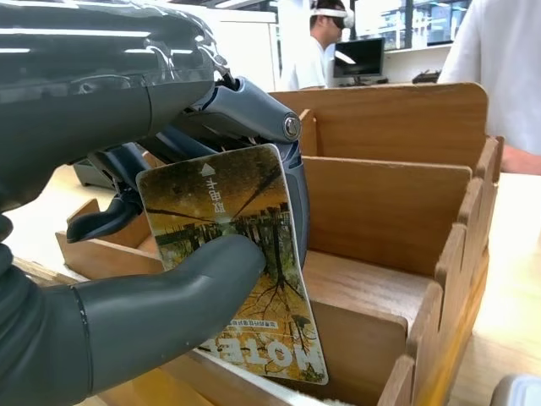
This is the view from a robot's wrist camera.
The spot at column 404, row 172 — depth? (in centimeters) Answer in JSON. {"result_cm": 15.4}
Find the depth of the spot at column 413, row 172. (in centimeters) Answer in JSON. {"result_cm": 15.2}
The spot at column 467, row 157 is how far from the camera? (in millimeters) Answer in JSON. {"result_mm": 176}
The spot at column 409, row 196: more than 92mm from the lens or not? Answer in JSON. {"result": true}
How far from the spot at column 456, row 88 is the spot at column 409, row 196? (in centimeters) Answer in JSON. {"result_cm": 5.5}
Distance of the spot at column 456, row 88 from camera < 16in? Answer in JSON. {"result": true}
